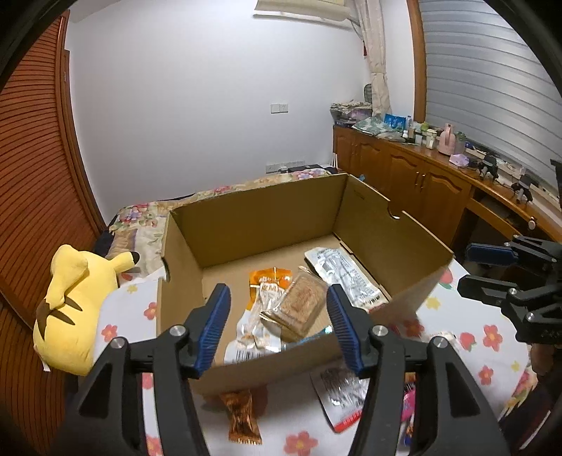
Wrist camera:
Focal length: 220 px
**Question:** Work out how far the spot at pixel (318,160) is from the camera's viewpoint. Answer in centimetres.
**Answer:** Maybe 223.4 centimetres.

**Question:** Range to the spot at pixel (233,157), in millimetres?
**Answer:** That's 1931 millimetres.

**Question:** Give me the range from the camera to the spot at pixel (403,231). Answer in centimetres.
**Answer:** It's about 26.1 centimetres away.

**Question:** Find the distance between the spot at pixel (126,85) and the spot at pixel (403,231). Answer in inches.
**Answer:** Roughly 84.4 inches in a straight line.

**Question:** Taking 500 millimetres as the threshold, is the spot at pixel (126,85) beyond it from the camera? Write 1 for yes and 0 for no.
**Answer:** 1

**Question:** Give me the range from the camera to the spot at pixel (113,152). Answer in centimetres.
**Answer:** It's about 144.5 centimetres away.

